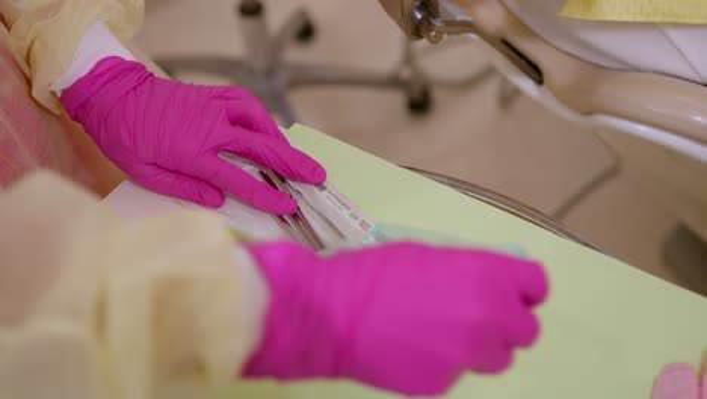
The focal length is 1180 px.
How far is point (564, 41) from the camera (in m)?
1.006
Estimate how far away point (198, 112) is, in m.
0.863
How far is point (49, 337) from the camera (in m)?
0.593
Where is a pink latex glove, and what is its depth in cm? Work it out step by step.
Pixel: (186, 136)
Opposite edges: (65, 91), (322, 182)
Size in pixels = √((322 - 65)² + (182 - 91)²) = 273 px
Physical size ≈ 20.0 cm
Depth = focal length × physical size / size in pixels = 1180 × 20.0 / 273 = 86.4 cm
